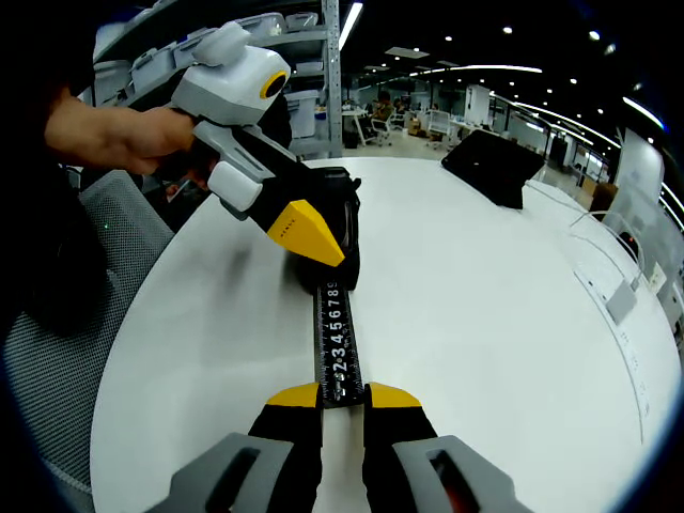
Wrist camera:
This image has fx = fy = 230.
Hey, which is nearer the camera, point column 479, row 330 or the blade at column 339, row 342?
blade at column 339, row 342
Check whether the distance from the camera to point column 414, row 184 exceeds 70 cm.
No
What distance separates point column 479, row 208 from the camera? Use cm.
31.1
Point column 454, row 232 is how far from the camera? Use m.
0.256
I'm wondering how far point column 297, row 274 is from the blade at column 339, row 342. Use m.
0.095
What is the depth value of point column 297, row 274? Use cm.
20.6
